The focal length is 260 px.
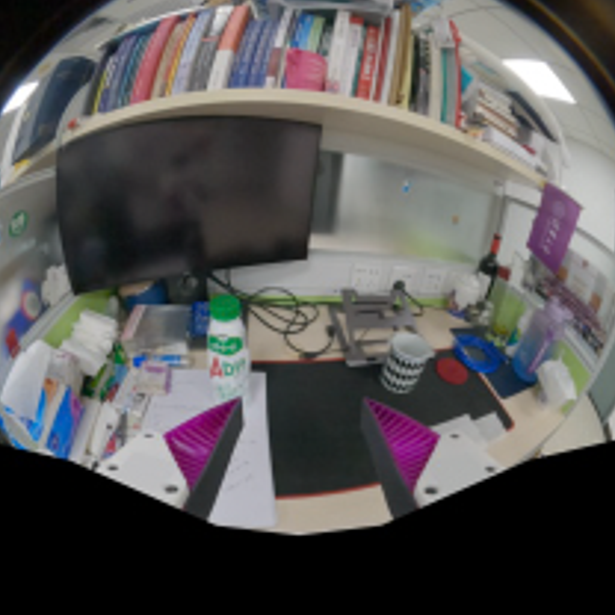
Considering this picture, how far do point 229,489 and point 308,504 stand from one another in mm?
113

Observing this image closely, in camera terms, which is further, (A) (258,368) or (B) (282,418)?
(A) (258,368)

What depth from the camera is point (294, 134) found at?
17.11 inches

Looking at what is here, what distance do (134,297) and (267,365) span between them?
1.222ft

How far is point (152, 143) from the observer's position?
323 millimetres

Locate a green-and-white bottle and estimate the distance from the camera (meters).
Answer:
[226, 335], 0.342 meters

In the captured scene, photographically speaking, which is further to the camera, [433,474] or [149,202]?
[149,202]

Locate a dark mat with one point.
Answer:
[317, 415]

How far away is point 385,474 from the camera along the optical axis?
0.088 m

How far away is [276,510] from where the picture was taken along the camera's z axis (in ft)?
0.879

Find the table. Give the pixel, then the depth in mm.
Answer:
(317, 498), 290 mm

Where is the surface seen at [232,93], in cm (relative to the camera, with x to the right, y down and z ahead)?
(-11.5, -33.4, 28.3)

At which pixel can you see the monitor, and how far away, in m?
(187,199), 0.418 m

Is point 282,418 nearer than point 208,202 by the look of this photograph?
Yes

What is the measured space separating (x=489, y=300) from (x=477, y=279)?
116mm

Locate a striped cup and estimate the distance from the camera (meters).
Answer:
(406,359), 0.431 meters

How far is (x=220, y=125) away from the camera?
364 millimetres

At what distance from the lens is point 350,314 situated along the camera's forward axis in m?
0.617

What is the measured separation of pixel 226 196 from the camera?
45.0 cm

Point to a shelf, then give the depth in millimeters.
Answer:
(353,96), 341 millimeters

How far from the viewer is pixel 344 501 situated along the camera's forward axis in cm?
28.5

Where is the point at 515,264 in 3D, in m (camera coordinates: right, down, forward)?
(0.592, -0.115, 0.539)

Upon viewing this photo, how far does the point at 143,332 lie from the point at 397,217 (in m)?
0.699
